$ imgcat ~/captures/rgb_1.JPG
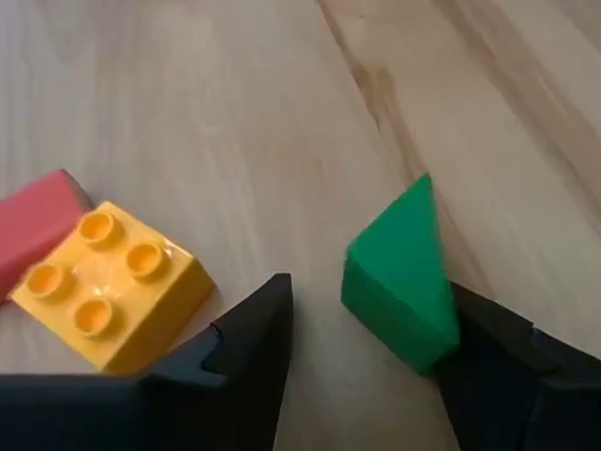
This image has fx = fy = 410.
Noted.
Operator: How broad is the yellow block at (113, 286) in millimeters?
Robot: 37
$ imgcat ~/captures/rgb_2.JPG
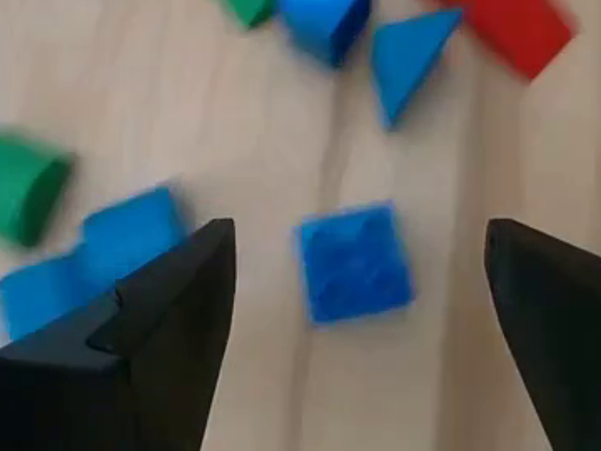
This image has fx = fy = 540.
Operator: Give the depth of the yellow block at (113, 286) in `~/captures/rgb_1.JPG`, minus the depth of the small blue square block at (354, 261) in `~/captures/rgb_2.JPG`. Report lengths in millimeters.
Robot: -76
